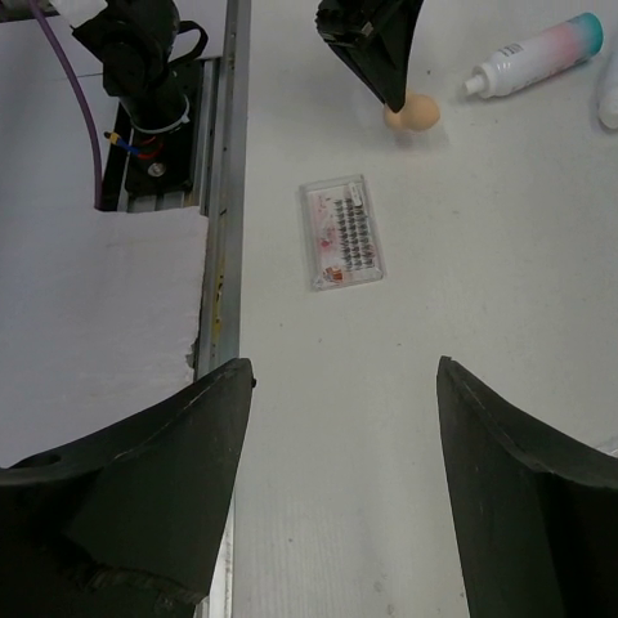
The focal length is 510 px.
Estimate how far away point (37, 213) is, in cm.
52.3
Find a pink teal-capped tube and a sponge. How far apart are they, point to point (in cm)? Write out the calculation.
Pink teal-capped tube: pixel (538, 52), depth ≈ 50.7 cm
Sponge: pixel (412, 115), depth ≈ 48.0 cm
Difference across the image ≈ 15.2 cm
Depth difference = 50.7 − 48.0 = 2.7 cm
Straight-line distance = √(difference across the image² + depth difference²) = √(15.2² + 2.7²) = 15.4 cm
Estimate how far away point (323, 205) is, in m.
0.49
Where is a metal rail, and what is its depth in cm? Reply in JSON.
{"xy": [215, 195], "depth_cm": 51.4}
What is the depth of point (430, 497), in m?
0.36
